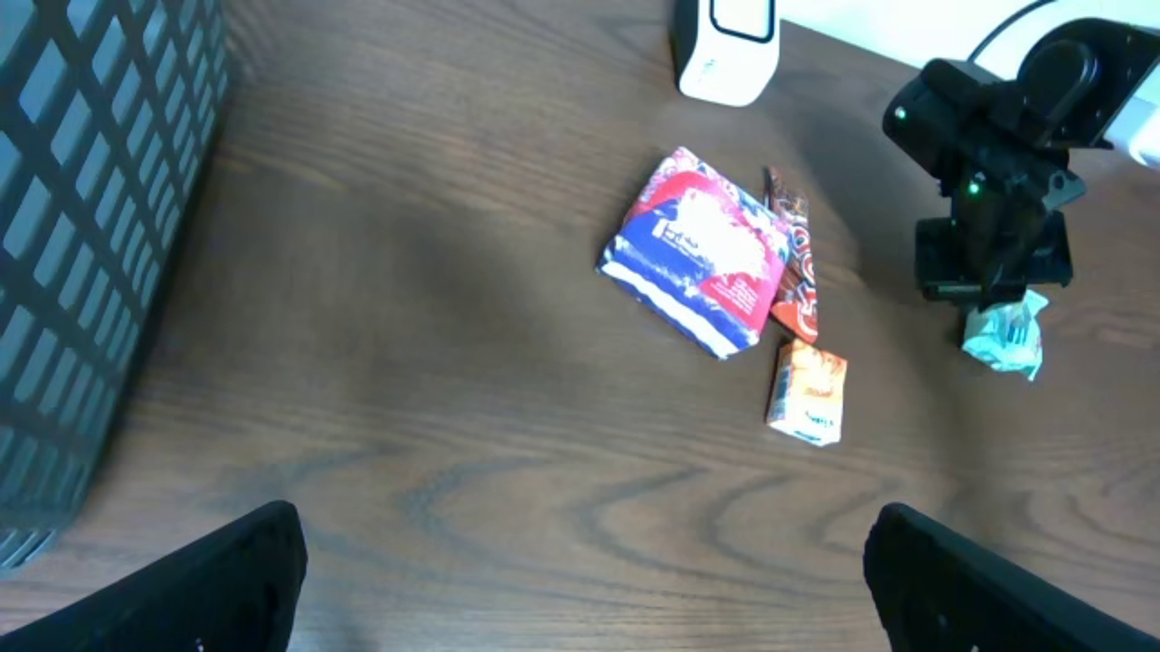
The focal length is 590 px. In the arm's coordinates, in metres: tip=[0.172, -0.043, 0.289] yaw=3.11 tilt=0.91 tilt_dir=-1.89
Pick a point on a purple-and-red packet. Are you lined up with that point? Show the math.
Purple-and-red packet: pixel (698, 247)
Spot straight below the gripper: (407, 564)
Error right in the picture ≈ 0.189 m
Error up in the picture ≈ 0.235 m
Picture right, in the arm's axes = (cos(yaw), sin(yaw)) = (cos(3.11), sin(3.11)) = (-1.000, 0.032)
Picture up, in the arm's axes = (-sin(yaw), cos(yaw)) = (-0.032, -1.000)
Move = error right × picture right + error up × picture up = 0.189 × (-1.000, 0.032) + 0.235 × (-0.032, -1.000) = (-0.197, -0.229) m
Target = tip + move = (0.172, -0.043) + (-0.197, -0.229) = (-0.025, -0.272) m
Distance to move = √((-0.197)² + (-0.229)²) = 0.302 m
Lined up (within 0.02 m)? 0.302 ≥ 0.02, so no
